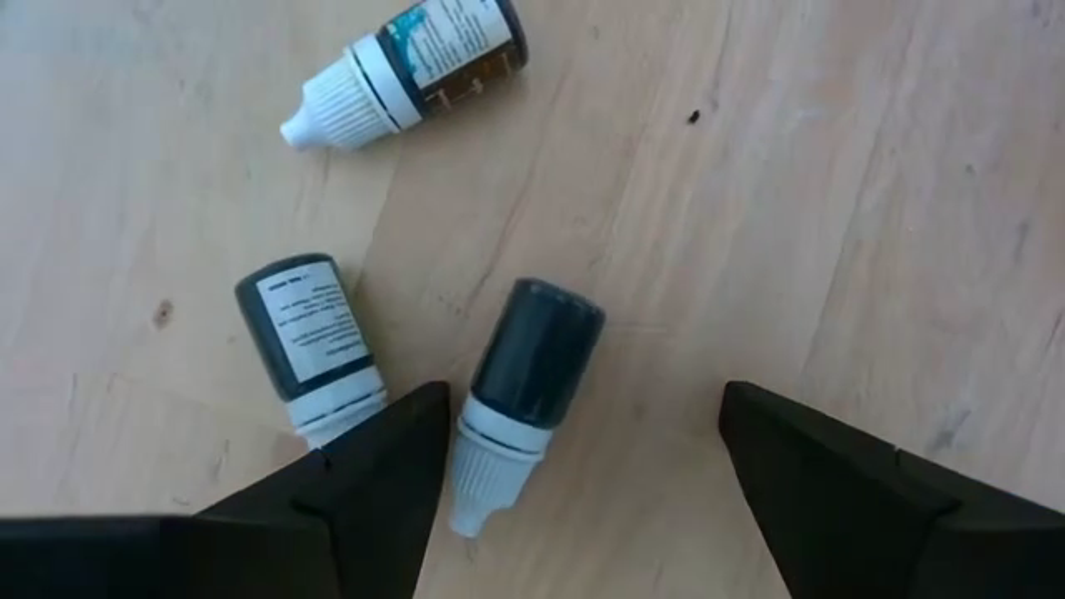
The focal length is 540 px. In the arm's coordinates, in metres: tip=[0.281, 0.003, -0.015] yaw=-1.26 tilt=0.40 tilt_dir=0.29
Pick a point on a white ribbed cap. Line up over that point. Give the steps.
White ribbed cap: at (501, 446)
Where the gripper would land: (586, 398)
Error right in the picture ≈ -0.016 m
Error up in the picture ≈ -0.007 m
Picture right, in the arm's axes = (cos(yaw), sin(yaw)) = (cos(-1.26), sin(-1.26)) = (0.306, -0.952)
Picture up, in the arm's axes = (-sin(yaw), cos(yaw)) = (0.952, 0.306)
Move = error right × picture right + error up × picture up = -0.016 × (0.306, -0.952) + (-0.007) × (0.952, 0.306) = (-0.012, 0.013) m
Goal = tip + move = (0.281, 0.003) + (-0.012, 0.013) = (0.269, 0.016) m
Distance to move = √((-0.012)² + 0.013²) = 0.018 m
Already lined up (within 0.02 m)? 0.018 < 0.02, so yes
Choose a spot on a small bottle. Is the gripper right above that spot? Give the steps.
Small bottle: at (450, 47)
Where the gripper would land: (586, 398)
Error right in the picture ≈ -0.025 m
Error up in the picture ≈ 0.064 m
Picture right, in the arm's axes = (cos(yaw), sin(yaw)) = (cos(-1.26), sin(-1.26)) = (0.306, -0.952)
Picture up, in the arm's axes = (-sin(yaw), cos(yaw)) = (0.952, 0.306)
Move = error right × picture right + error up × picture up = -0.025 × (0.306, -0.952) + 0.064 × (0.952, 0.306) = (0.053, 0.043) m
Goal = tip + move = (0.281, 0.003) + (0.053, 0.043) = (0.334, 0.046) m
Distance to move = √(0.053² + 0.043²) = 0.068 m
Lined up (within 0.02 m)? 0.068 ≥ 0.02, so no
